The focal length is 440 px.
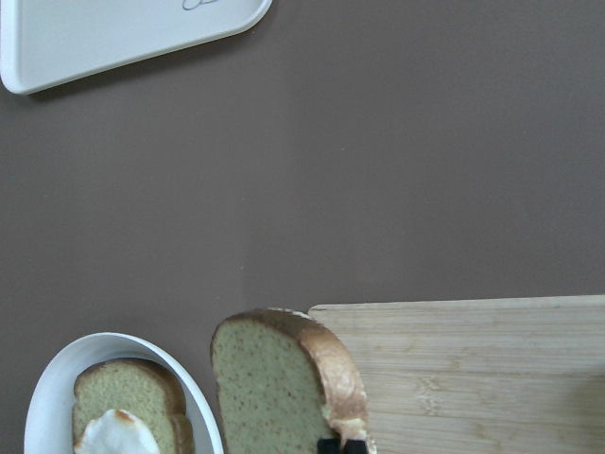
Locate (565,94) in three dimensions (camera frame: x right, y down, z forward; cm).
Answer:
(14.9, -7.5, 24.9)

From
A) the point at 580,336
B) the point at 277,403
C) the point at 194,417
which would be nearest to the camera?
the point at 277,403

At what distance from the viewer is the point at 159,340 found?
1.157 feet

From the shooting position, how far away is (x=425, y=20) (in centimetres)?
28.2

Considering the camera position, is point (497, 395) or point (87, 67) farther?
point (87, 67)

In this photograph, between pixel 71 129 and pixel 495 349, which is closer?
pixel 495 349

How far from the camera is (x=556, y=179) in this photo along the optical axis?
24.9 centimetres

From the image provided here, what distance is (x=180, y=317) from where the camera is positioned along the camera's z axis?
346mm

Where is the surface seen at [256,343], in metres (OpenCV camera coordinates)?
(-0.018, 0.046, 0.170)

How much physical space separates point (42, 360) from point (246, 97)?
0.309 meters

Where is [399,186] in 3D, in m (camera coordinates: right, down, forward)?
(0.062, -0.025, 0.284)

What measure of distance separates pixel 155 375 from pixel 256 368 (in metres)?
0.193

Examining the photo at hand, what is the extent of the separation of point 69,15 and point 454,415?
469mm

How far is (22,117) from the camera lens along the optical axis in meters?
0.437

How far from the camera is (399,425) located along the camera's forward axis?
260 millimetres

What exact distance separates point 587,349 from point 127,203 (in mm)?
344

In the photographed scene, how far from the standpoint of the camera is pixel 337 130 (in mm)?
303

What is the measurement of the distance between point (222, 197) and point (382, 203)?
0.409 feet

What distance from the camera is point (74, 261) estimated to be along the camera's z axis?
0.397 m

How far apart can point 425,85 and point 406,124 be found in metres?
0.027

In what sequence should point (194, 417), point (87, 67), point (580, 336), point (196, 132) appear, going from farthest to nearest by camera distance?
point (87, 67)
point (196, 132)
point (194, 417)
point (580, 336)

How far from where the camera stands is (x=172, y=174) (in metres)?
0.357

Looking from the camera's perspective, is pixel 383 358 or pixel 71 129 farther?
pixel 71 129
